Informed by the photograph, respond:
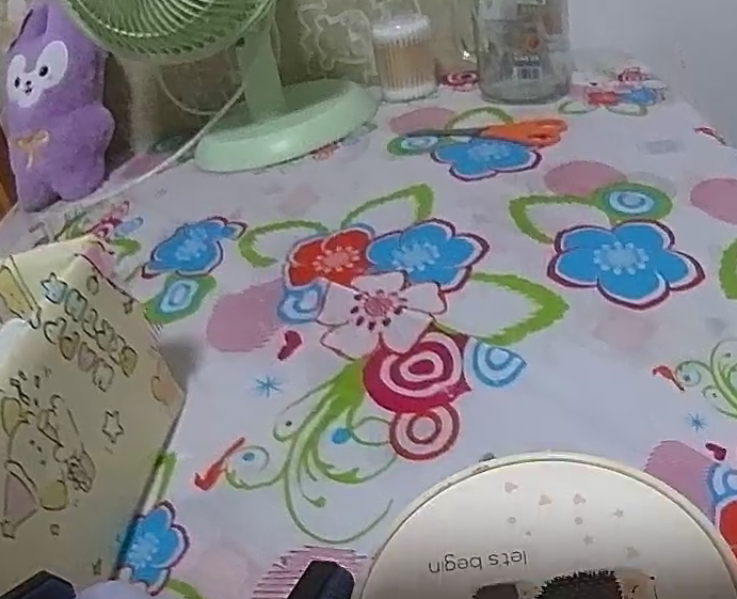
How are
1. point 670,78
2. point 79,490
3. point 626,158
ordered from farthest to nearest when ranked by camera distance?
point 670,78 → point 626,158 → point 79,490

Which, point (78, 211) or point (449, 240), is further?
point (78, 211)

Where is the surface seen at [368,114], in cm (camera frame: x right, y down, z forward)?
(-0.6, -16.9, 59.1)

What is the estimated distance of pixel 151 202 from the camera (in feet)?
1.825

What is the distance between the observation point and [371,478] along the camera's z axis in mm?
252

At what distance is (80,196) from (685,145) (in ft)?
1.853

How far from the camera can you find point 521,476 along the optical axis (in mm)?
123

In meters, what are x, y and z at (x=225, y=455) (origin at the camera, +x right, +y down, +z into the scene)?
(-0.065, 0.065, 0.281)

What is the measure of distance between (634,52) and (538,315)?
0.486 metres

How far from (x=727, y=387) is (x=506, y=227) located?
17.3 centimetres

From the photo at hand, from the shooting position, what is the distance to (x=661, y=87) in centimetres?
54.3

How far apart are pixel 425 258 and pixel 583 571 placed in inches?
10.79

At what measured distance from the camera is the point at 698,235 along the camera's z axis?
1.103ft

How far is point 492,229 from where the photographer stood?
0.381 metres

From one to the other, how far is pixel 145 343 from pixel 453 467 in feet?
0.495

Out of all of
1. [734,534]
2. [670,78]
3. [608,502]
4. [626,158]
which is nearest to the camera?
[608,502]

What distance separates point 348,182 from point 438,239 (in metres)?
0.123

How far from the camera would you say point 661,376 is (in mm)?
256

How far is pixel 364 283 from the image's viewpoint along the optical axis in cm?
36.1

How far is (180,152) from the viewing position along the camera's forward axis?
609mm

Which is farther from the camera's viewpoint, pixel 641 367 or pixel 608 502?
pixel 641 367

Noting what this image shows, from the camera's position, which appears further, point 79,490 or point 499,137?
point 499,137

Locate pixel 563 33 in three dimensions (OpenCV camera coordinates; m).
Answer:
(0.154, -0.235, 0.521)
